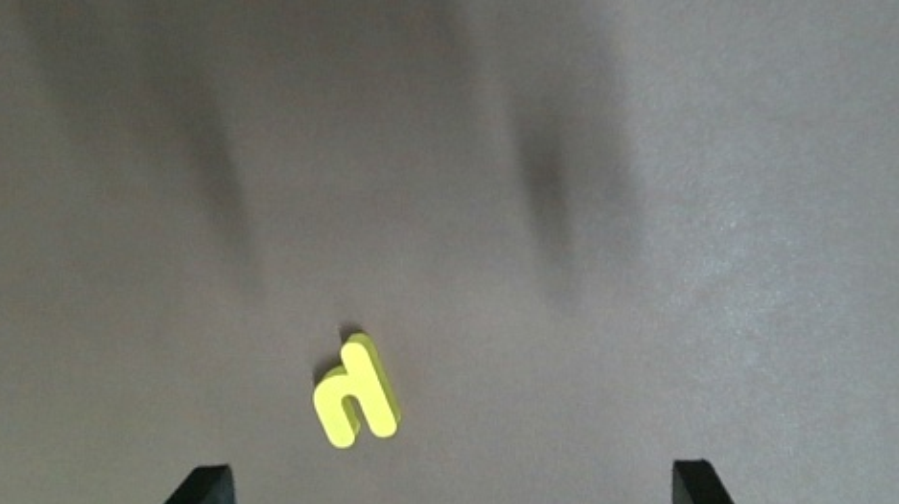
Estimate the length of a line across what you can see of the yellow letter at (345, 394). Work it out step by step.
Actual size ≈ 2.5 cm
Edges: (314, 407), (386, 379)
Apparent size = √((386 − 314)² + (407 − 379)²) = 77 px
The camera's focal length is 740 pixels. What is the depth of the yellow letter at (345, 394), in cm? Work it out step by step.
Distance from the camera = focal length × actual size / apparent size = 740 × 2.5 / 77 = 24.0 cm
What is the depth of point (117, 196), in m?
0.224
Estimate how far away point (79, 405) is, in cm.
24.4
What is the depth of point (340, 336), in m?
0.232
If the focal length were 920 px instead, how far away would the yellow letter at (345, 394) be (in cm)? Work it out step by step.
Distance from the camera = focal length × actual size / apparent size = 920 × 2.5 / 77 = 29.9 cm
